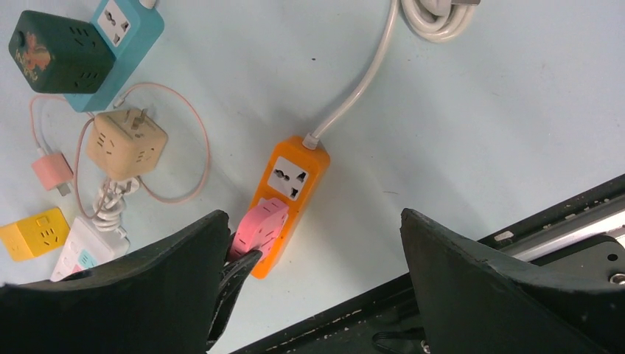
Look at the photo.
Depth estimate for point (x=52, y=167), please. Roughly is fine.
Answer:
0.44 m, roughly.
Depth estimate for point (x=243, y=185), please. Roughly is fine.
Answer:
0.36 m, roughly.
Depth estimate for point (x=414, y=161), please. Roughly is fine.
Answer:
0.28 m, roughly.
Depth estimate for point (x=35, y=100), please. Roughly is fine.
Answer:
0.44 m, roughly.
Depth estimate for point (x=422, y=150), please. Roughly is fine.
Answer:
0.28 m, roughly.
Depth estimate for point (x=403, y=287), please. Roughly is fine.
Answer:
0.33 m, roughly.
